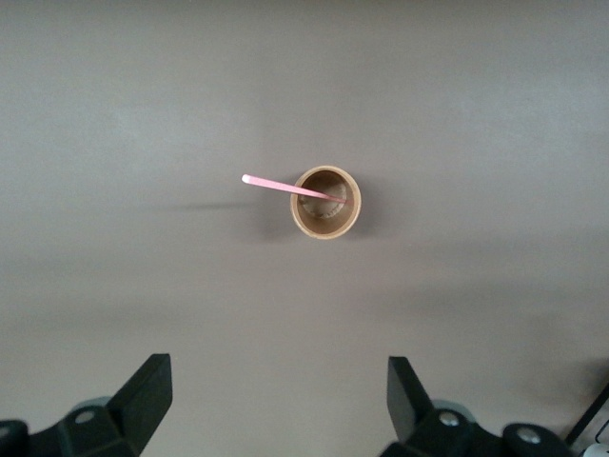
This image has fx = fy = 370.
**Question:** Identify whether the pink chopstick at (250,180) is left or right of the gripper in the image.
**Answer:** From what I can see, left.

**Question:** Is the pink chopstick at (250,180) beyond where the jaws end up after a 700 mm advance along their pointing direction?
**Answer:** no

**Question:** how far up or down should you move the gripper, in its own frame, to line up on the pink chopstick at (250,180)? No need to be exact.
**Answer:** Go 86 mm up.

